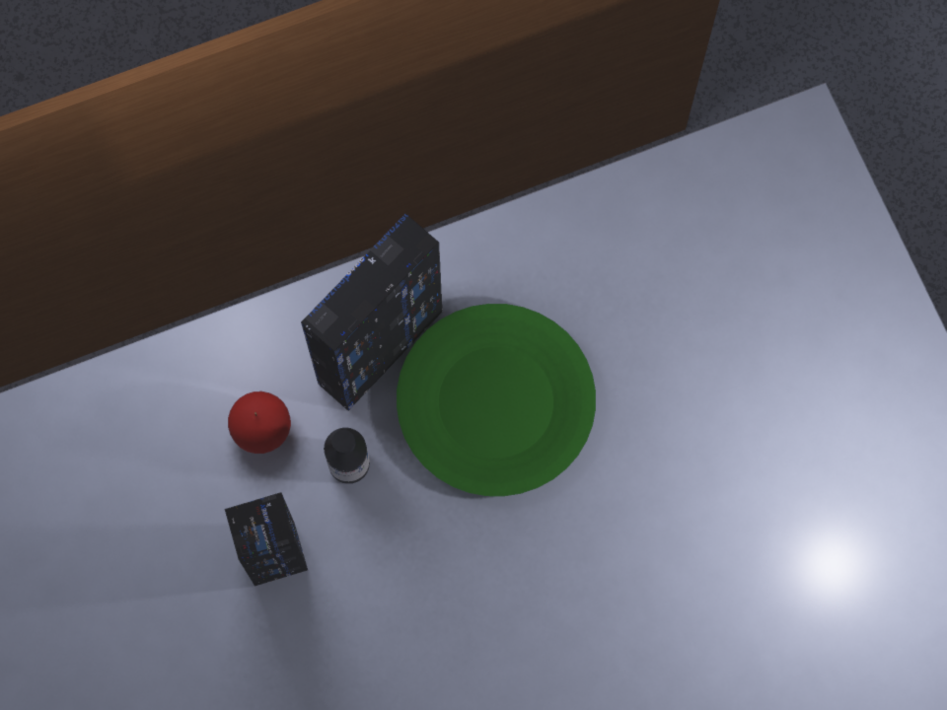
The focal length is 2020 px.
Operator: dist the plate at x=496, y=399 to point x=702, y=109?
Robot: 1.24 metres
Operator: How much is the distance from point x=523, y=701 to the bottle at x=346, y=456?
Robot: 0.39 metres
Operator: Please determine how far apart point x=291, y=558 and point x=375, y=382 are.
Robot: 0.30 metres
